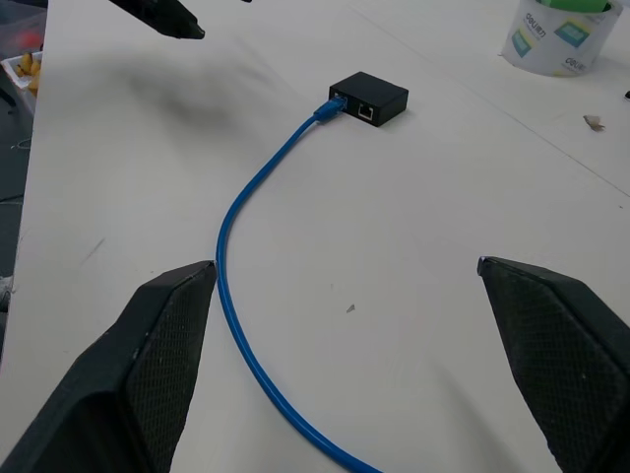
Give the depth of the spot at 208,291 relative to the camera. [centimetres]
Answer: About 9.5cm
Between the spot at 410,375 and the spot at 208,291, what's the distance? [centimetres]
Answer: About 12.0cm
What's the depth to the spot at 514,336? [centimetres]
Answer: About 8.7cm
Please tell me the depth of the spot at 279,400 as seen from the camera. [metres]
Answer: About 0.167m
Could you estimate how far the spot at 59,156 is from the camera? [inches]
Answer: About 11.5in
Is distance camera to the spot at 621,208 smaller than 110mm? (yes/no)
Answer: No
